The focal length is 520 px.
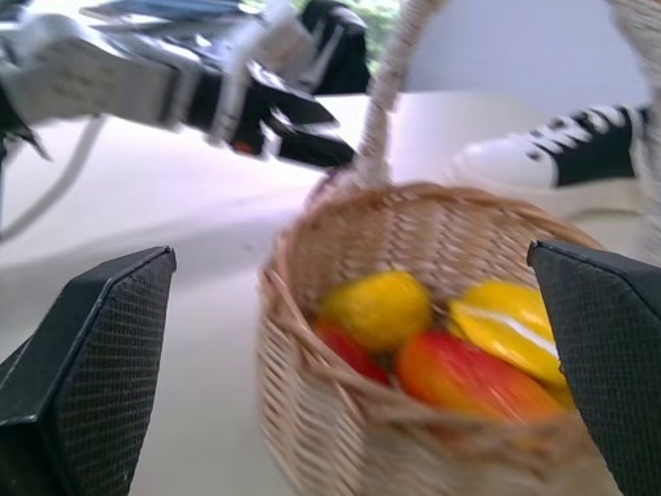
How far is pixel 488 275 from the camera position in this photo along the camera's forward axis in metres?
0.340

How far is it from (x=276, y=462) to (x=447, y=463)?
4.32 inches

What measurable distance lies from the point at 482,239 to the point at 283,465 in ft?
0.591

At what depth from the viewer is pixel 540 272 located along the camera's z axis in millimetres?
103

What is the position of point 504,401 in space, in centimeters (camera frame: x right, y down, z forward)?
(7.8, 6.9, 23.8)

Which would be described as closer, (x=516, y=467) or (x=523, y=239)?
(x=516, y=467)

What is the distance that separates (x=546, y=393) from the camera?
0.812 feet

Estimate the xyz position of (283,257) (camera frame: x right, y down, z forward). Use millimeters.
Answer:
(-22, 4, 243)

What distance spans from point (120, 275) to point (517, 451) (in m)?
0.147

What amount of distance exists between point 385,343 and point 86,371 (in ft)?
0.794

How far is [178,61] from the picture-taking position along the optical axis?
12.46 inches

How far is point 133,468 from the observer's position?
0.251ft

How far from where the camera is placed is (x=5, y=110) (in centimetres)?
29.5

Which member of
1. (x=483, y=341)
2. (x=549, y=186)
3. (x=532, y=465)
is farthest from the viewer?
(x=549, y=186)

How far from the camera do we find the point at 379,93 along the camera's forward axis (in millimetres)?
267

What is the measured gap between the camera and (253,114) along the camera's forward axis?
0.348m

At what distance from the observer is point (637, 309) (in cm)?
7.4

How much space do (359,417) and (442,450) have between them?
30mm

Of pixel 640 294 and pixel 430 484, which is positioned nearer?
pixel 640 294

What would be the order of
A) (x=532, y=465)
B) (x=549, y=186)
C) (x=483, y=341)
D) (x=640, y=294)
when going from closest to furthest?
(x=640, y=294) < (x=532, y=465) < (x=483, y=341) < (x=549, y=186)

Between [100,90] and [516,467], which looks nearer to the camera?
[516,467]

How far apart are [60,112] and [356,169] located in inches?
7.23

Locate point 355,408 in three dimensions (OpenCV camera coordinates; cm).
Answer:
(0.9, 5.6, 18.4)
